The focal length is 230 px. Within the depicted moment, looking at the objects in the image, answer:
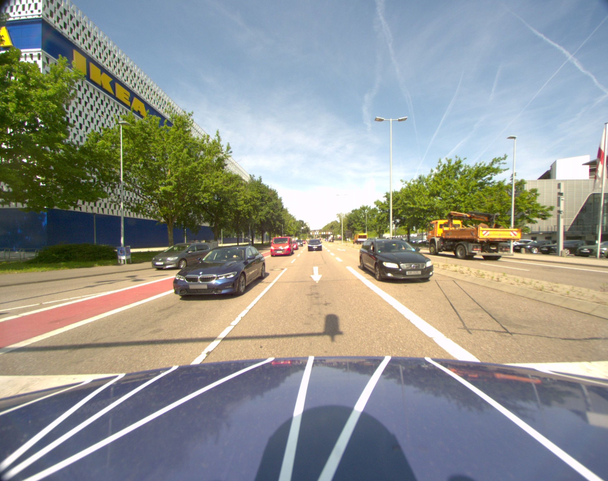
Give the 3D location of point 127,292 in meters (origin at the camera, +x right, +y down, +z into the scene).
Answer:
(-6.22, 1.86, 8.25)

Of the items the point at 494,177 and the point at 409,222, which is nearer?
the point at 494,177

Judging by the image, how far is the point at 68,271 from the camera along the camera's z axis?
45.2 feet

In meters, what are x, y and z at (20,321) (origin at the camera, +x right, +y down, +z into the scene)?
(-6.42, 1.85, 5.38)

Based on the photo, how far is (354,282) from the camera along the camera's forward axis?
8.52 metres

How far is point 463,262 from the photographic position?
1413 centimetres

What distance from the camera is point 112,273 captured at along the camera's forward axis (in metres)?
13.4

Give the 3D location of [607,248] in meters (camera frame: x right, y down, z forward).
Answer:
(21.88, 0.62, 15.43)

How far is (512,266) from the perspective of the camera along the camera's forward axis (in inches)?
494

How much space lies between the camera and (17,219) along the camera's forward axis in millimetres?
25250

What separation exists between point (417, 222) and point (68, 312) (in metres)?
37.9

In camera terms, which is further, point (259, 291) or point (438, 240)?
point (438, 240)

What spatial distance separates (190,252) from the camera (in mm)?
15004

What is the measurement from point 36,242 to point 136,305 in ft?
98.7

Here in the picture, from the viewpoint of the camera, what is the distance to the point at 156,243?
4124cm

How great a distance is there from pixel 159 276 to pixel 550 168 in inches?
4092

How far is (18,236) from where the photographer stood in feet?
82.9

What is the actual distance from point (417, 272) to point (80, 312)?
963 centimetres

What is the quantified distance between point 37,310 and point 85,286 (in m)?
4.09

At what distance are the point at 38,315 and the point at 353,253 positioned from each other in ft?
69.7

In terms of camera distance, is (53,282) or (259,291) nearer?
(259,291)

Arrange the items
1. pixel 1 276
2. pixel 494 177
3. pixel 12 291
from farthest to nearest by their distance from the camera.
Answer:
pixel 494 177 → pixel 1 276 → pixel 12 291

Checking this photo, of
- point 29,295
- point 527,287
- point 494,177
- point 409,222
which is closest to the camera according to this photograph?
point 527,287
